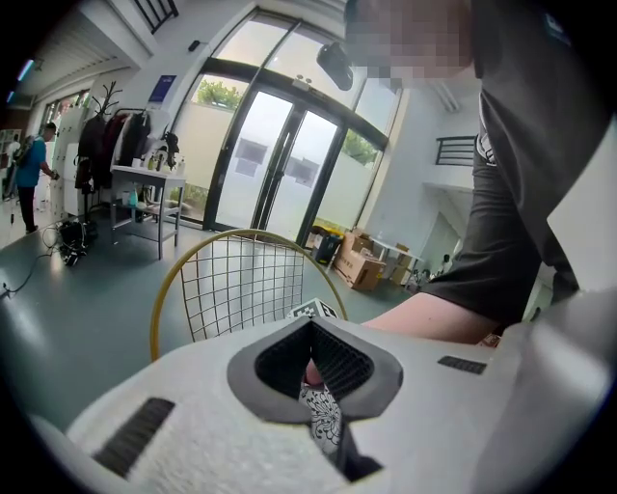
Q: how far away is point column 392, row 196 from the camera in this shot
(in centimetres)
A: Estimated at 251.3 cm.
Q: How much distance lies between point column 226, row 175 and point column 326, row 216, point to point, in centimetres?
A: About 176.8 cm.
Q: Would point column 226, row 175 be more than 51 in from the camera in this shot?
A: yes
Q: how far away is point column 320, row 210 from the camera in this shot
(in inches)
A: Looks like 98.5 in.
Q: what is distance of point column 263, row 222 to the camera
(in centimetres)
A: Close to 227.7 cm.
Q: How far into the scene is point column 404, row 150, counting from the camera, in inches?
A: That's 88.4 in.
